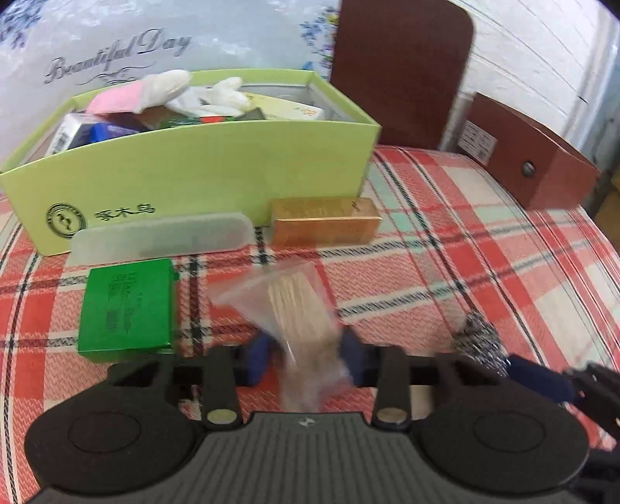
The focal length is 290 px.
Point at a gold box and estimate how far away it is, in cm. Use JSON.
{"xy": [302, 221], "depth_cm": 19.6}
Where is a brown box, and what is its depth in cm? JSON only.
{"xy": [534, 163], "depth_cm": 28.4}
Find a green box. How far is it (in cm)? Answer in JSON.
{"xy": [130, 301], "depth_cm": 14.2}
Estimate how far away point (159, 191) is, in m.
0.168
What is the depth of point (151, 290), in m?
0.150
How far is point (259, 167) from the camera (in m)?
0.179
